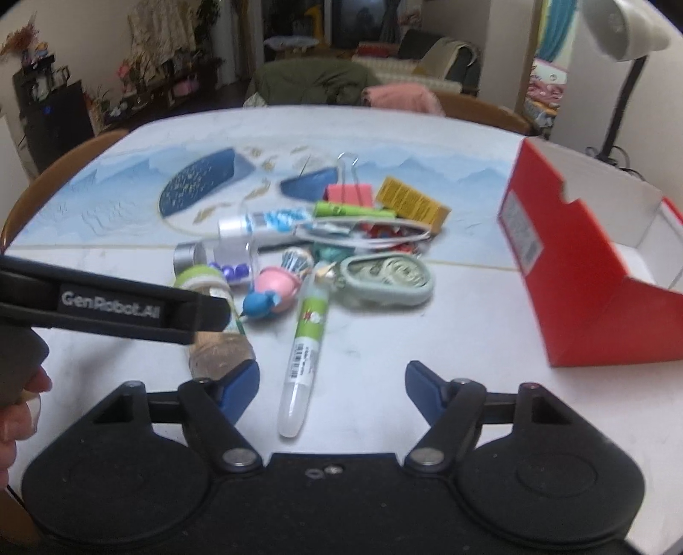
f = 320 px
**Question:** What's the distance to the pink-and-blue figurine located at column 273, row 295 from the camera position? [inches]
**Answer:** 9.0 in

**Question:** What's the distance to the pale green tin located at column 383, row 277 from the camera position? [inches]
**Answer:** 10.0 in

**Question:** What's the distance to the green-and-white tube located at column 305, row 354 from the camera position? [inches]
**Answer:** 8.3 in

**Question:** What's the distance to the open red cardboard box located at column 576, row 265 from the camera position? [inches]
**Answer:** 7.6 in

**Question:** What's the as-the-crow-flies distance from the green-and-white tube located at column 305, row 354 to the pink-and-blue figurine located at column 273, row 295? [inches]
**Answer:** 1.9 in

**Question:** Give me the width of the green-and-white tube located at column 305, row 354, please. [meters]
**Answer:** 0.019 m

